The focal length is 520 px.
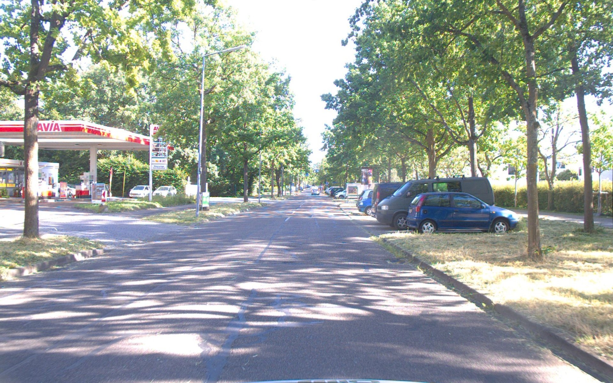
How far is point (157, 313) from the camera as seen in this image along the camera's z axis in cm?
647

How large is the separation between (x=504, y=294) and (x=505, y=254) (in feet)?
15.8

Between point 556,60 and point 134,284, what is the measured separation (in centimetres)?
1105

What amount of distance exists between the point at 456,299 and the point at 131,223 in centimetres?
1960

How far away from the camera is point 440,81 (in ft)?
45.7

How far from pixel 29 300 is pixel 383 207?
576 inches

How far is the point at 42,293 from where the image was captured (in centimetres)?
845

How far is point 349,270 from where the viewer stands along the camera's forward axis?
1015 centimetres

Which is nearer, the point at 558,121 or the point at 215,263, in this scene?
the point at 215,263

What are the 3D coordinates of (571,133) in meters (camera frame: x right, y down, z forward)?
(18.92, -3.83, 37.47)

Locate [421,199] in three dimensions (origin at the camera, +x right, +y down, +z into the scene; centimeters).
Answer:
(375, 37, 1751)

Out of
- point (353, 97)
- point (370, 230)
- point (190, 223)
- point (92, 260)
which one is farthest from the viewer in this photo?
point (353, 97)

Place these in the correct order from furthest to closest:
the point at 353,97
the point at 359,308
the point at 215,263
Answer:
the point at 353,97 → the point at 215,263 → the point at 359,308

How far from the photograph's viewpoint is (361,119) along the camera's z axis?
44.6 meters

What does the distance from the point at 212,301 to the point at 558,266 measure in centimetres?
670

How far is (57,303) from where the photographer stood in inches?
295

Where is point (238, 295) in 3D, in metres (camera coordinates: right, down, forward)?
(-1.06, 1.49, 7.48)

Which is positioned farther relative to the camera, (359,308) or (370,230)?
(370,230)

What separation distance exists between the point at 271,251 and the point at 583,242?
28.8 ft

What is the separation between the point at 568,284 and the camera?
7927 millimetres

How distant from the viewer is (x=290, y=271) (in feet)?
32.1

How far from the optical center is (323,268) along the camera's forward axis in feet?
33.8

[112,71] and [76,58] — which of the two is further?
[112,71]
